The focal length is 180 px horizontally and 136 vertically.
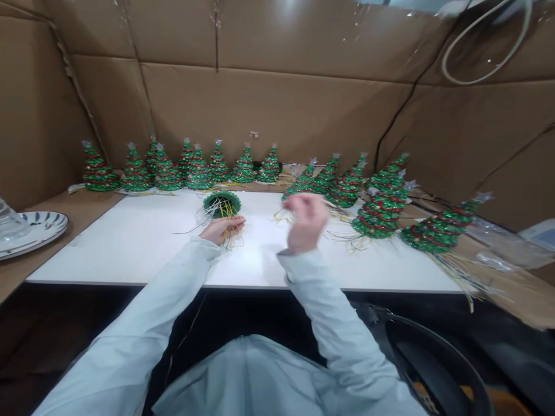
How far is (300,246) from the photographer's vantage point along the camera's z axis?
24.8 centimetres

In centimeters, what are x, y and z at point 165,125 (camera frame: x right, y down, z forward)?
(-39.2, -38.8, 58.5)

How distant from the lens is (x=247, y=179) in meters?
0.72

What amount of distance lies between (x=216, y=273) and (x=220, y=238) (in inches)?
3.69

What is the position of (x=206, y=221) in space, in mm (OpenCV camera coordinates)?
(-184, 46, 453)

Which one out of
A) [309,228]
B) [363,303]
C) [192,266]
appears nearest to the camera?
[309,228]

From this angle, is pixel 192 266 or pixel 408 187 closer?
pixel 192 266

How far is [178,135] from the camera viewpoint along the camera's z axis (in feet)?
2.02

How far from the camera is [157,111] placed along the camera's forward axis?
1.820 feet

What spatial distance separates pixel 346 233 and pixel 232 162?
21.05 inches

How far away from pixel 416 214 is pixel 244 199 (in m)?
0.58

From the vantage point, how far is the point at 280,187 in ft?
2.40

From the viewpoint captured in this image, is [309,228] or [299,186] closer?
[309,228]

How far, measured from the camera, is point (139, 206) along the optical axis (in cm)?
47.7

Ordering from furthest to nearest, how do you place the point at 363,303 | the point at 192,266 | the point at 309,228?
1. the point at 363,303
2. the point at 192,266
3. the point at 309,228

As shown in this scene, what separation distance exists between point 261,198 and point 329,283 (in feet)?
1.44

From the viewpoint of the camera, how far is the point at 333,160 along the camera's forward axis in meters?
0.67

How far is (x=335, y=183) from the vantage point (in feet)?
2.37

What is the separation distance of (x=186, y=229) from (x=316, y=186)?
510mm

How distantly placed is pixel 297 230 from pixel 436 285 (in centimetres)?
37.5

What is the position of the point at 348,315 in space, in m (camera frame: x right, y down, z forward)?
(0.089, 0.184, 0.256)

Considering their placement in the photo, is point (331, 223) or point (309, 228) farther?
point (331, 223)

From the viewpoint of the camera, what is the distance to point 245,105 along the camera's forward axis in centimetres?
61.5
